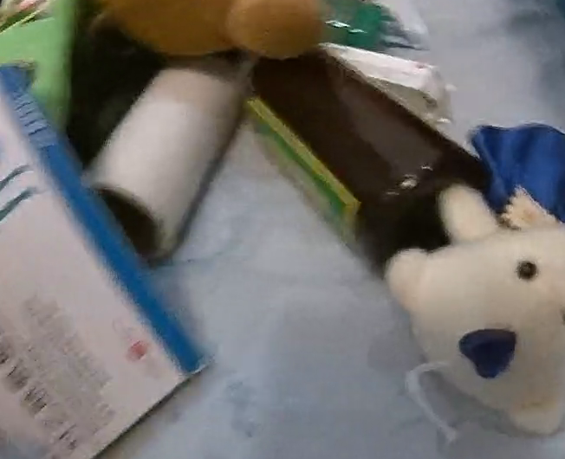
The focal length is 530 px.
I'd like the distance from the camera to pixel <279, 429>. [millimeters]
150mm
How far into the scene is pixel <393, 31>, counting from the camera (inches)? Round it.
11in
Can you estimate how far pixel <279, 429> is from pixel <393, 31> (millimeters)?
216mm
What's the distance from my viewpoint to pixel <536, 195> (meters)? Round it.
0.15m
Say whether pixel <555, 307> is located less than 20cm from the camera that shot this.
yes
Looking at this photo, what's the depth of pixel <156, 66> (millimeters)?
244mm
